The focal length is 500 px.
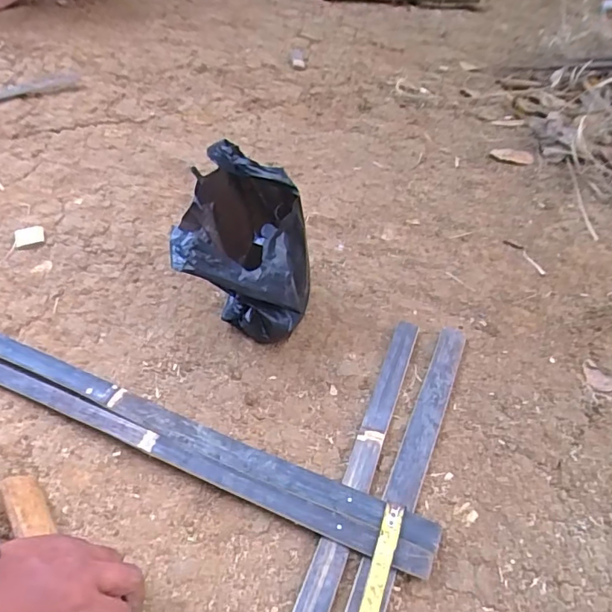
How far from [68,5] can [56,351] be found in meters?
1.623

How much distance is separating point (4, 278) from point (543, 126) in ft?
3.225

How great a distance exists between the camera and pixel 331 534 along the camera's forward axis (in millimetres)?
473

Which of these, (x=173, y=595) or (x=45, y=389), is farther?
(x=45, y=389)

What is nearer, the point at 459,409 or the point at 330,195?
the point at 459,409

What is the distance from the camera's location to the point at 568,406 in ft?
1.943

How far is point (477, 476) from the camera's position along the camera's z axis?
0.529 metres

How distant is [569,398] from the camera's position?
600 mm

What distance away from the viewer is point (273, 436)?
55.8 cm

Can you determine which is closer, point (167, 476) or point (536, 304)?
point (167, 476)

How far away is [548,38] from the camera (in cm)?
128.8

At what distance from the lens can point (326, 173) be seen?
0.928 metres

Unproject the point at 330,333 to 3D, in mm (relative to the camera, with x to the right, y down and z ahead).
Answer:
(32, 37, 663)

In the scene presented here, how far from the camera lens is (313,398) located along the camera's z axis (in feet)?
1.953

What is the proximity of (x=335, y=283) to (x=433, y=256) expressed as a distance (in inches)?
6.29

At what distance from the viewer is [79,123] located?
1.065 meters

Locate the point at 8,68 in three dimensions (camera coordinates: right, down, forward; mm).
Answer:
(-723, -578, 1226)

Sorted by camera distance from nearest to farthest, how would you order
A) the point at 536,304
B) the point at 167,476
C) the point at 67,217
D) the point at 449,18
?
the point at 167,476
the point at 536,304
the point at 67,217
the point at 449,18

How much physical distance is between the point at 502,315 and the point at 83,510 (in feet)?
1.820

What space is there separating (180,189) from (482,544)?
70.9cm

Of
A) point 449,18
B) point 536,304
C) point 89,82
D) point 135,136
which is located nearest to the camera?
point 536,304

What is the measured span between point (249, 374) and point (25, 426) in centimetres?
25.2

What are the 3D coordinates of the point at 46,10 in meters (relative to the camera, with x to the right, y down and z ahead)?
(-0.828, -0.942, 1.610)
